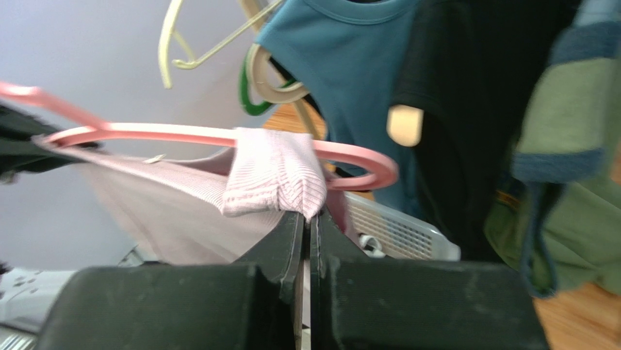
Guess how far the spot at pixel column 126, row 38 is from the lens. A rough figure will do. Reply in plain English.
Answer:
731 mm from the camera.
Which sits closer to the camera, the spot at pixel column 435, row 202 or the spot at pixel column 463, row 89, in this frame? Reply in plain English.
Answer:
The spot at pixel column 463, row 89 sits closer.
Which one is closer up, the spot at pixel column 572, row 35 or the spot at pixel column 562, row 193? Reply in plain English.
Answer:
The spot at pixel column 572, row 35, I think.
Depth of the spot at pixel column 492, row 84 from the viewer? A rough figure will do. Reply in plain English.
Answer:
Somewhere near 261 mm.
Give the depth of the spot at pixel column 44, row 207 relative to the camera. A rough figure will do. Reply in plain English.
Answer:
Close to 701 mm.
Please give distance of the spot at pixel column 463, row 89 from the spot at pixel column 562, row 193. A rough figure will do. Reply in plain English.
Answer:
That's roughly 121 mm.
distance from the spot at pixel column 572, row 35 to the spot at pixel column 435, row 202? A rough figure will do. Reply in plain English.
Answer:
About 229 mm.
